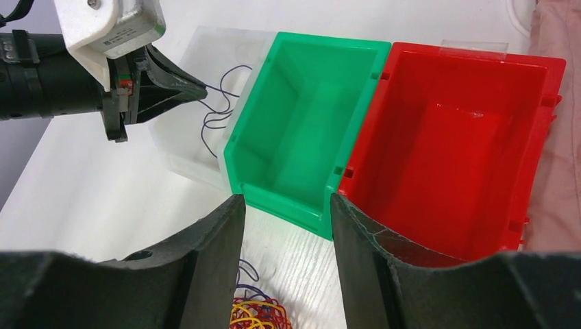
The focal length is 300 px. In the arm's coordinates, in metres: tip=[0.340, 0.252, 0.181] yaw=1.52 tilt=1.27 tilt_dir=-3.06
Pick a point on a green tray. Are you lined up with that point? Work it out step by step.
Green tray: pixel (289, 147)
Spot straight below the gripper: (351, 236)
Offset right in the picture ≈ -0.066 m
Offset up in the picture ≈ 0.107 m
Picture right, in the arm's axes = (cos(yaw), sin(yaw)) = (cos(1.52), sin(1.52)) = (0.051, 0.999)
Picture up, in the arm's axes = (-sin(yaw), cos(yaw)) = (-0.999, 0.051)
Move = offset right × picture right + offset up × picture up = -0.066 × (0.051, 0.999) + 0.107 × (-0.999, 0.051) = (-0.110, -0.060) m
Target = tip + move = (0.340, 0.252) + (-0.110, -0.060) = (0.230, 0.192) m
Distance to move = √((-0.110)² + (-0.060)²) = 0.125 m
Lined up (within 0.02 m)? 0.125 ≥ 0.02, so no
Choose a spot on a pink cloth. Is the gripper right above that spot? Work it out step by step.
Pink cloth: pixel (553, 229)
Spot straight below the gripper: (351, 236)
Offset right in the picture ≈ 0.155 m
Offset up in the picture ≈ -0.004 m
Picture right, in the arm's axes = (cos(yaw), sin(yaw)) = (cos(1.52), sin(1.52)) = (0.051, 0.999)
Picture up, in the arm's axes = (-sin(yaw), cos(yaw)) = (-0.999, 0.051)
Move = offset right × picture right + offset up × picture up = 0.155 × (0.051, 0.999) + (-0.004) × (-0.999, 0.051) = (0.012, 0.155) m
Target = tip + move = (0.340, 0.252) + (0.012, 0.155) = (0.352, 0.407) m
Distance to move = √(0.012² + 0.155²) = 0.155 m
Lined up (within 0.02 m)? 0.155 ≥ 0.02, so no
